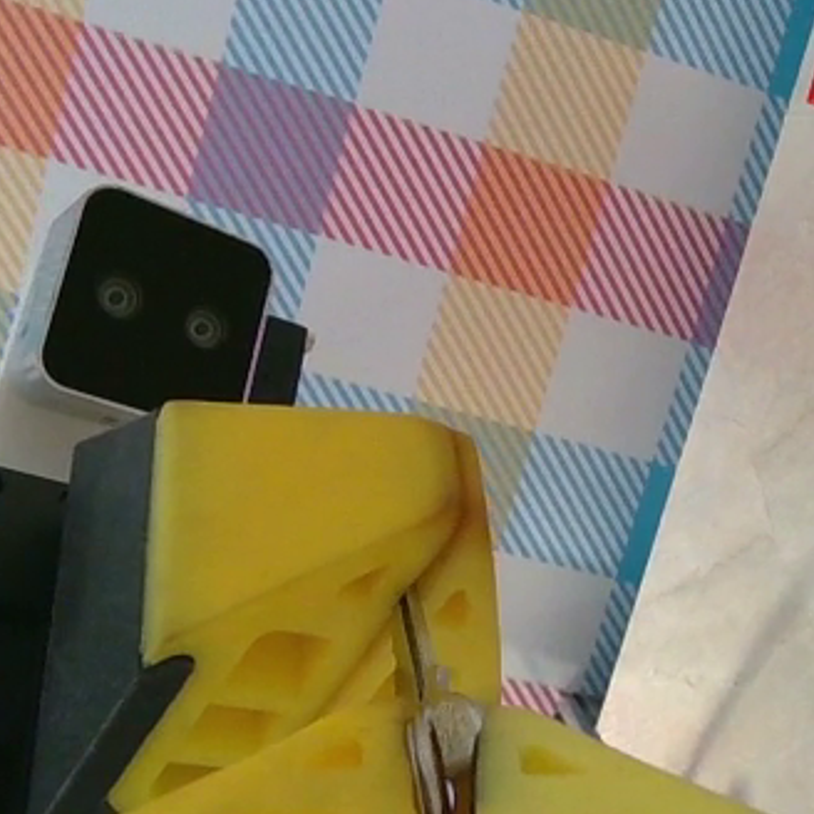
jaw tip to the key near <440, 780> distance: 11 millimetres
